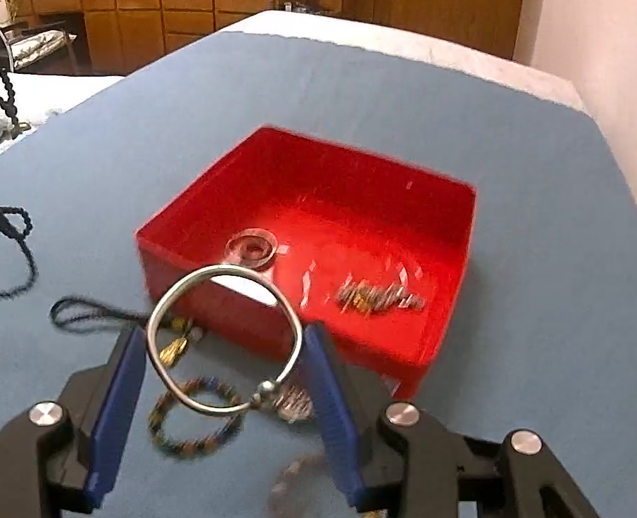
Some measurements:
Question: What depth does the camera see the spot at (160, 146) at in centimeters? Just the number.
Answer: 54.8

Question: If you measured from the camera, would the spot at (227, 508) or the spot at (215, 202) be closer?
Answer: spot at (227, 508)

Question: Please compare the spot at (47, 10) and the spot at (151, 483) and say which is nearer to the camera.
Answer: spot at (151, 483)

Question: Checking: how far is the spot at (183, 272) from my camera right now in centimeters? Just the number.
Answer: 31.1

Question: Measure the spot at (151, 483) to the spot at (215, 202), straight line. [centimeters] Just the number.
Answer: 28.1

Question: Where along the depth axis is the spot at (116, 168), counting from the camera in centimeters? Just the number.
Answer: 50.3

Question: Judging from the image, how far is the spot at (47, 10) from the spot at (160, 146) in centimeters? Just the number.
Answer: 294.2

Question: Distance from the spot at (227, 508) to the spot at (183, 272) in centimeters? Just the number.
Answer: 17.5

